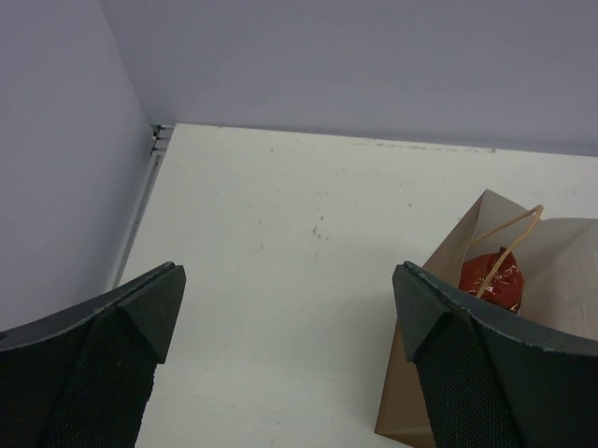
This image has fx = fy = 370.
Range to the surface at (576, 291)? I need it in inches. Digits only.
12.8
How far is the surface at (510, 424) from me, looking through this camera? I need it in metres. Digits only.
0.073
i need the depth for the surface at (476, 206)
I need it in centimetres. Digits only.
34.4
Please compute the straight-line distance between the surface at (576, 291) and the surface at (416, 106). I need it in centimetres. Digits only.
46.1
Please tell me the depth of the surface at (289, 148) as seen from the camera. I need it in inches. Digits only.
28.5
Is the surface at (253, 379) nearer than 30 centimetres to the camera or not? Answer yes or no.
No.
